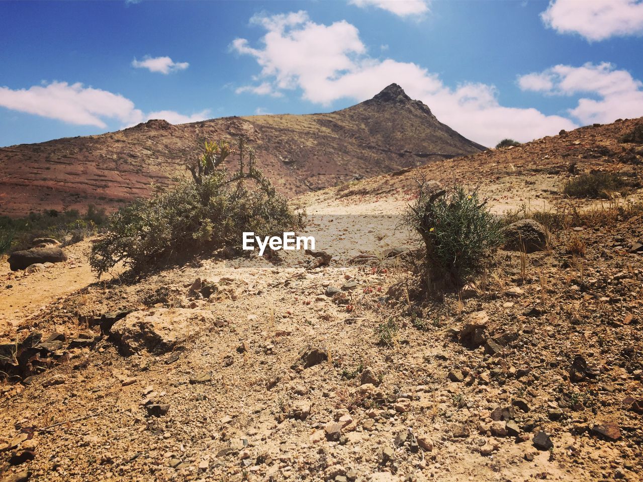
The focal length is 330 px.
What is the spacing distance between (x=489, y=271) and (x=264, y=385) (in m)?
3.49

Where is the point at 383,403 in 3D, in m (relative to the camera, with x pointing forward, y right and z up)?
(3.24, 0.61, -1.60)

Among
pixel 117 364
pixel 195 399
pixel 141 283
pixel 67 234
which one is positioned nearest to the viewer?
pixel 195 399

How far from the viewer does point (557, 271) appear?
437 cm

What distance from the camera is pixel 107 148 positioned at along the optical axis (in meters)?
38.4

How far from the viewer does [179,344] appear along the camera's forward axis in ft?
15.7

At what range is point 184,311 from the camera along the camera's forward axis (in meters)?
5.39

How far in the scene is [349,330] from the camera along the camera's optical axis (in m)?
4.52

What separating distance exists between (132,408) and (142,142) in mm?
45165

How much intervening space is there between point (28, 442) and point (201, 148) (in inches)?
1770

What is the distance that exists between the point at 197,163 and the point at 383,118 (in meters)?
70.1

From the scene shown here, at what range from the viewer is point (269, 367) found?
4.11 m

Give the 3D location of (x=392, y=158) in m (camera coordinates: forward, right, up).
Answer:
(56.89, 12.33, 14.35)

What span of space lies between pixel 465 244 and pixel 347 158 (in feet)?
166

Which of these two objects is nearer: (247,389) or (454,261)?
(247,389)

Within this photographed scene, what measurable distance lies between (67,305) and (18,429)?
2815 millimetres

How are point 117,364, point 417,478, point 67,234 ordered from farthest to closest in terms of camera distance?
1. point 67,234
2. point 117,364
3. point 417,478

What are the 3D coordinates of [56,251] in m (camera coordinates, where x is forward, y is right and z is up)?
(9.11, -7.33, -0.29)

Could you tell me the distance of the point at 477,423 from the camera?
110 inches

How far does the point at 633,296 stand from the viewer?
139 inches

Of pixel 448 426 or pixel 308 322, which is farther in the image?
pixel 308 322

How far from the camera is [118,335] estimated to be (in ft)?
16.3

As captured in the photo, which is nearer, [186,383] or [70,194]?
[186,383]
